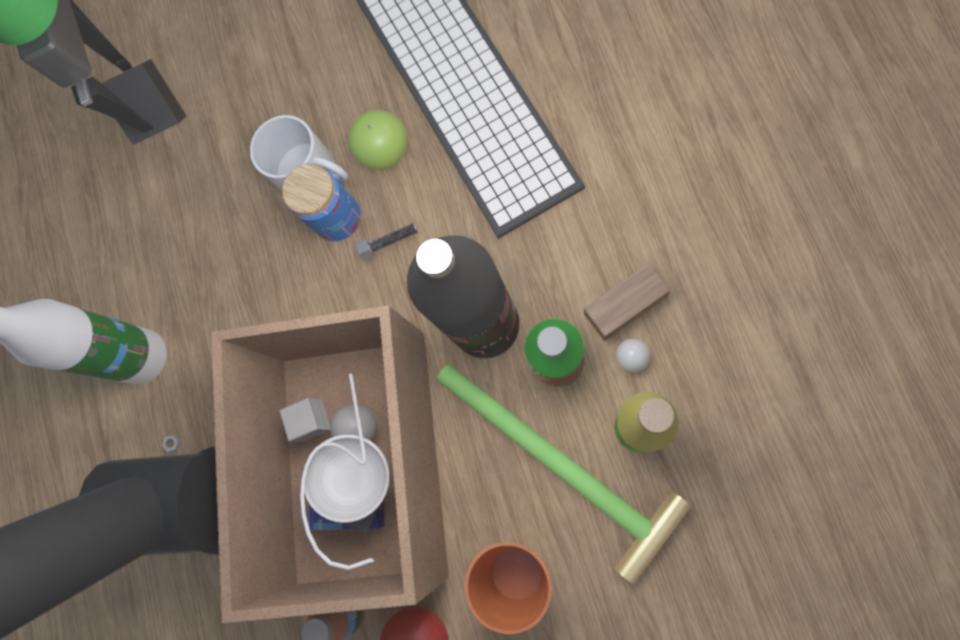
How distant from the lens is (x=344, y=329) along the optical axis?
803 mm

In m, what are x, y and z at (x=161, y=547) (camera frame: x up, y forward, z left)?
(-0.228, 0.723, 0.320)

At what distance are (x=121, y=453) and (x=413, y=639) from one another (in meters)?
0.470

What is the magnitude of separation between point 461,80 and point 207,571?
0.719 m

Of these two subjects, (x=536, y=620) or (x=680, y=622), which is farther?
(x=680, y=622)

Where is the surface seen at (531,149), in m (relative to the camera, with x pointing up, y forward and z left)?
(0.222, 0.936, -0.067)

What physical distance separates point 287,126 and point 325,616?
23.91 inches

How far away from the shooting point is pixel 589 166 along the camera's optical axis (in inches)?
36.93

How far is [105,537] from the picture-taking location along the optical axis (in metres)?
0.623

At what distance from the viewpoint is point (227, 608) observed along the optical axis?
0.725 metres

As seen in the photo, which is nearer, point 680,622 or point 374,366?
point 680,622

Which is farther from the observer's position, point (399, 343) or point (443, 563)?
point (443, 563)

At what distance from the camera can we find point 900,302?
849 mm

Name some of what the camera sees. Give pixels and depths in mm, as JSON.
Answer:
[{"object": "cup", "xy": [508, 588], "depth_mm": 848}, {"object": "ball", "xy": [348, 422], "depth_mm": 858}]

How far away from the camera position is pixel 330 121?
3.305 ft

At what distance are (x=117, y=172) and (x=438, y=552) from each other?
2.330ft

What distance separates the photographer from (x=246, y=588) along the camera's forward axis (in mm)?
761

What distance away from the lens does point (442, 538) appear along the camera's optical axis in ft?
2.820
